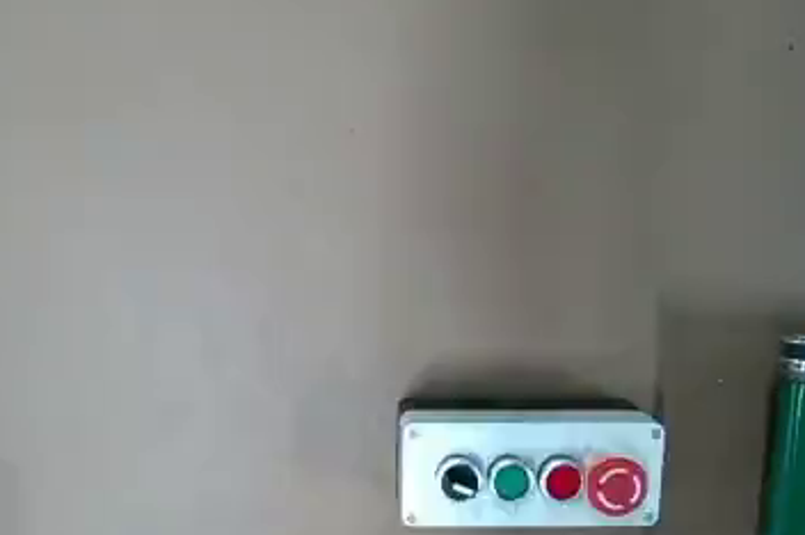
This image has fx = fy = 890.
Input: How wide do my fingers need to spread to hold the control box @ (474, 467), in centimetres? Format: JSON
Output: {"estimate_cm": 7.6}
